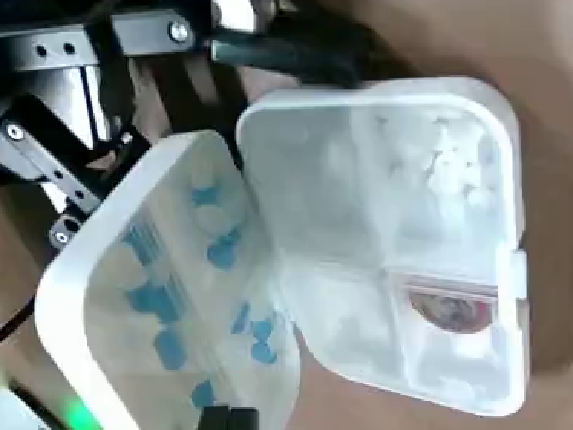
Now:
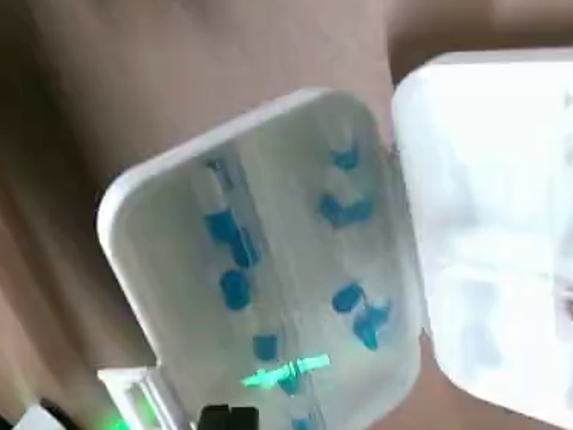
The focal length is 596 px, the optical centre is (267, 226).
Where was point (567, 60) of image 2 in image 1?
[376, 90]
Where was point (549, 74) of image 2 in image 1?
[365, 100]
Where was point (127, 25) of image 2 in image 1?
hidden
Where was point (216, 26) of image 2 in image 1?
hidden
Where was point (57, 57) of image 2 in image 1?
out of view
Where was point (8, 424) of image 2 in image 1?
out of view
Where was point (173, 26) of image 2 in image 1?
hidden
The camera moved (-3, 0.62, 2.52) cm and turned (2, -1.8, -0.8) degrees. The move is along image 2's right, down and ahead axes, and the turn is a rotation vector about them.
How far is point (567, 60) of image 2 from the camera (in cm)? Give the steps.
Same point in image 1: (376, 90)
Lens distortion: small
Without the rotation = (376, 90) rotated by (-2, 1.8, 0.8) degrees = (396, 113)
Disparity in x = 396 - 567 = -171 px
Pixels from centre = 396 - 267 = 129 px
Depth = (focal length · move right - pixels from centre · move ahead) / disparity = (596 · (-3) - 129 · 2.52) / (-171) = (-1788 - 325.08) / (-171) = -2113.08 / (-171) = 12.4 cm
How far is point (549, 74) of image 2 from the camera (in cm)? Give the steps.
Same point in image 1: (365, 100)
Lens distortion: small
Without the rotation = (365, 100) rotated by (-2, 1.8, 0.8) degrees = (385, 122)
Disparity in x = 385 - 549 = -164 px
Pixels from centre = 385 - 267 = 118 px
Depth = (focal length · move right - pixels from centre · move ahead) / disparity = (596 · (-3) - 118 · 2.52) / (-164) = (-1788 - 297.36) / (-164) = -2085.36 / (-164) = 12.7 cm
